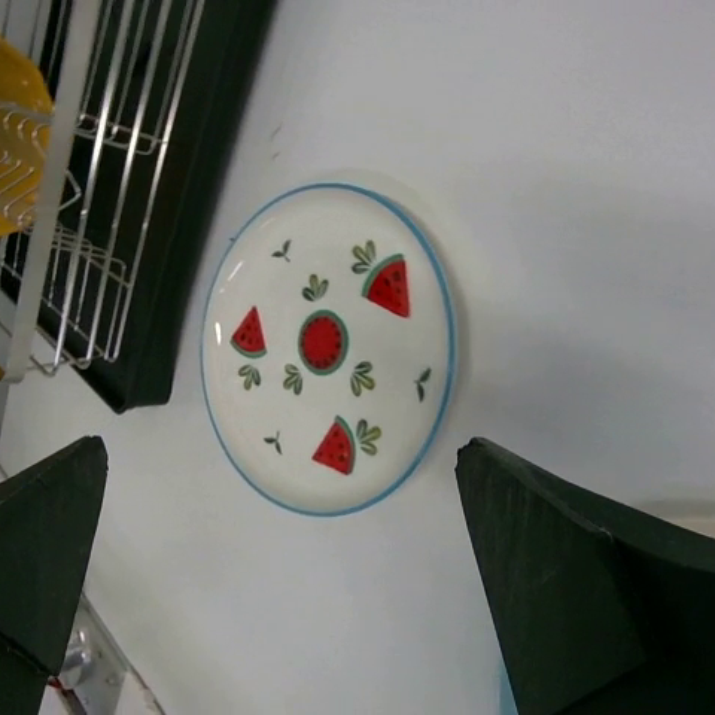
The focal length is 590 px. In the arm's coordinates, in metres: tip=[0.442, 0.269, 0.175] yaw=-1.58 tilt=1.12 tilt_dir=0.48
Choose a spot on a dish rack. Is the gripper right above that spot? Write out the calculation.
Dish rack: at (70, 279)
Going straight down, the gripper lands at: (545, 425)
Offset right in the image ≈ -0.379 m
Offset up in the image ≈ 0.118 m
Image right, in the arm's axes = (cos(yaw), sin(yaw)) = (cos(-1.58), sin(-1.58)) = (-0.009, -1.000)
Image up, in the arm's axes = (-sin(yaw), cos(yaw)) = (1.000, -0.009)
Move = offset right * image right + offset up * image up = -0.379 * (-0.009, -1.000) + 0.118 * (1.000, -0.009) = (0.121, 0.378) m
Target = tip + move = (0.442, 0.269) + (0.121, 0.378) = (0.563, 0.647) m
Distance to move = sqrt(0.121^2 + 0.378^2) = 0.397 m
Lined up (within 0.02 m)? 0.397 >= 0.02, so no
